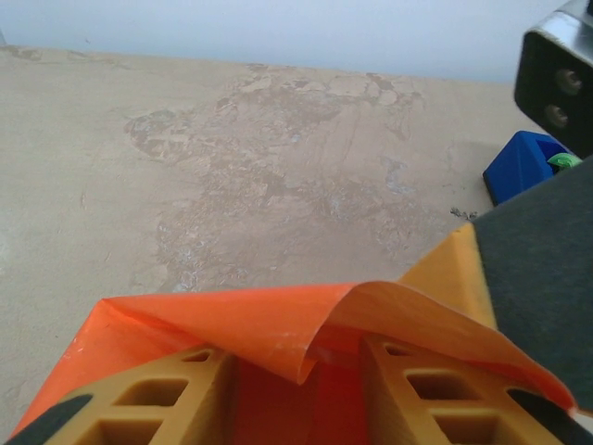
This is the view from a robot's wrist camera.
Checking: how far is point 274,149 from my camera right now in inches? Around 15.2in.
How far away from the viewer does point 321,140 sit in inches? Point 321,140 sits about 16.1in away.
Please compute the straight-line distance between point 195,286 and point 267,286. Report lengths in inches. The distance is about 2.2in.
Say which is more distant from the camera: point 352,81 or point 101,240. Point 352,81, it's more distant.
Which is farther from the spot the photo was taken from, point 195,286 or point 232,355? My answer is point 195,286.
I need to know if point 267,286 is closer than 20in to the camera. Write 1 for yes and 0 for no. 1
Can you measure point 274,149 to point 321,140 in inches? Close to 2.3in.
